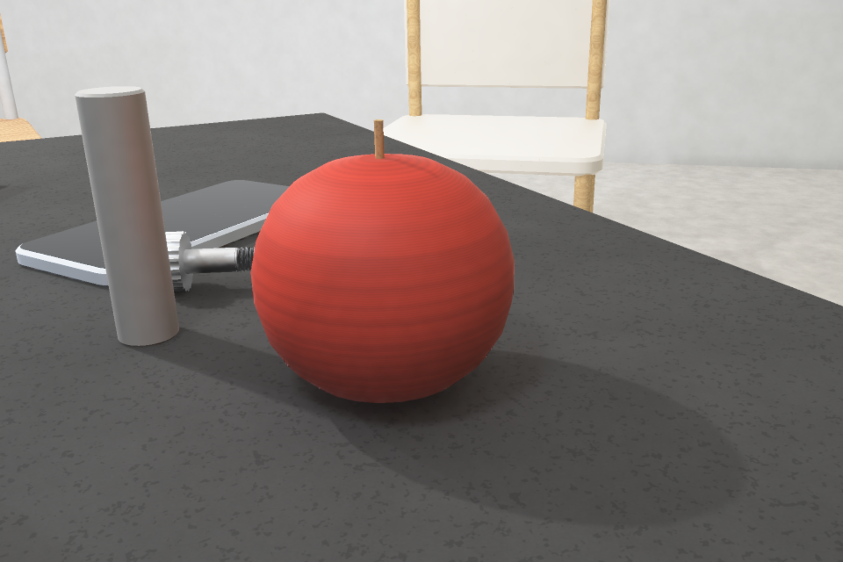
Of the two, the spot at pixel <467, 68> and the cylinder seen at <128, 212>, the one nearest the camera is the cylinder seen at <128, 212>.
In this photo, of the spot at pixel <126, 99> and the spot at pixel <154, 16>, the one closer to the camera is the spot at pixel <126, 99>.
Between the spot at pixel <152, 94> and the spot at pixel <714, 154>, the lens is nearest to the spot at pixel <714, 154>.
Relative to the camera, the spot at pixel <379, 414> sits at a depth of 0.215 m.
The distance from the camera to the spot at pixel <449, 507> comes out to 0.176 m.
Measured in 3D, the distance from the spot at pixel <152, 94> to the cylinder seen at <128, 212> is 3.767 m.
The spot at pixel <154, 16> and the spot at pixel <449, 507> are 3.821 m apart.
